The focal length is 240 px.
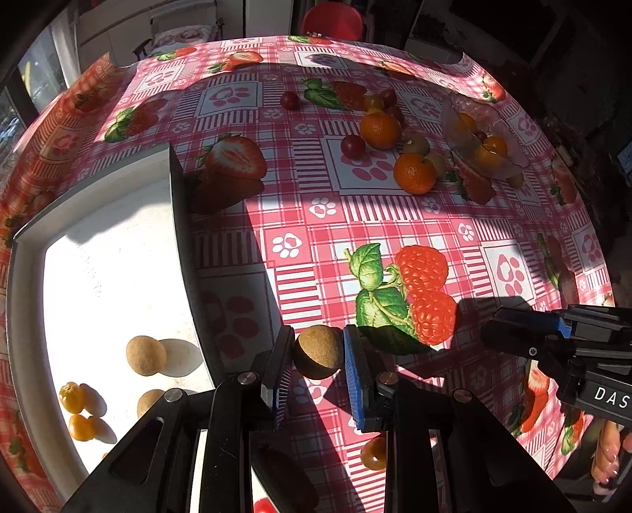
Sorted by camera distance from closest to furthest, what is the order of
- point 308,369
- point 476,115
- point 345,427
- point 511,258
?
point 308,369 → point 345,427 → point 511,258 → point 476,115

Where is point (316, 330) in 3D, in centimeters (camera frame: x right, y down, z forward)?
(-0.1, 2.9, 11.1)

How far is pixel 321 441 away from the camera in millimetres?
122

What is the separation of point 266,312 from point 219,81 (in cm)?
29.2

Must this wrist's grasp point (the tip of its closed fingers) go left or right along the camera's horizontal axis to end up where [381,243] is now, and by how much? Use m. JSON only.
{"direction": "right", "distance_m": 0.046}

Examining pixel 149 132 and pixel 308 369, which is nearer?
pixel 308 369

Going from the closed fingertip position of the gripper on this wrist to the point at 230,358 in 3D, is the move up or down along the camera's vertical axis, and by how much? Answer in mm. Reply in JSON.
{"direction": "down", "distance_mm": 19}

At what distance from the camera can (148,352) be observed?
10.3cm

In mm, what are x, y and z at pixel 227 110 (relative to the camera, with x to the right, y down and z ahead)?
(-94, -165, 201)

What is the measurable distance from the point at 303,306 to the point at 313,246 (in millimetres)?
41

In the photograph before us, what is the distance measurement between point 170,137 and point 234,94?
0.291ft

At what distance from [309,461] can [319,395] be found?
0.047 m

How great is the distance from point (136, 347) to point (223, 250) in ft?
0.275

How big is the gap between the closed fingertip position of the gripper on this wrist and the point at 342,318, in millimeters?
25

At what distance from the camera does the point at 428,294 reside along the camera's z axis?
0.164 m

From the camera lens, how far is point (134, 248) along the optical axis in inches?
5.47

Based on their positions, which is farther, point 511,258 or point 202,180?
point 511,258

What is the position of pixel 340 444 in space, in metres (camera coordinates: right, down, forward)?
(0.014, 0.109, 0.122)

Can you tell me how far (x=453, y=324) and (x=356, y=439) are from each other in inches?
4.17

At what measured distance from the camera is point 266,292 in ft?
0.490

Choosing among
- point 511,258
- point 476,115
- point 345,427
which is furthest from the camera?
point 476,115

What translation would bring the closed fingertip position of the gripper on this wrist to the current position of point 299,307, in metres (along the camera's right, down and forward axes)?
(-0.011, -0.011, 0.018)

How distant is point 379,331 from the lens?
0.150 meters

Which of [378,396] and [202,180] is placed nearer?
[378,396]

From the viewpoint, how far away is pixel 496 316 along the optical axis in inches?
5.02

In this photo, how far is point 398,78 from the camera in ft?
0.926

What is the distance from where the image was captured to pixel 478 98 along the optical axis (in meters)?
0.318
